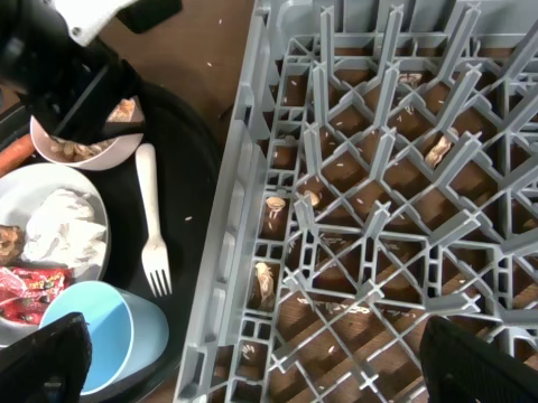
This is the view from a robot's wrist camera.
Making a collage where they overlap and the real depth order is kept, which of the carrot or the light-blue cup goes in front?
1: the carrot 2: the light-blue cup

2

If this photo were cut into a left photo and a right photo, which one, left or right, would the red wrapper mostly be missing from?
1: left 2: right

2

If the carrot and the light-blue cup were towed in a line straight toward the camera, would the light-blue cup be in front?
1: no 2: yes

2

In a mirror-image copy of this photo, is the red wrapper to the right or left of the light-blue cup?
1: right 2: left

1

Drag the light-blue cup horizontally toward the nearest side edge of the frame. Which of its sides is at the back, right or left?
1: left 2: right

2

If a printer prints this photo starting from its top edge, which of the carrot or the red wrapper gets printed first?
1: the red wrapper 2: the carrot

2

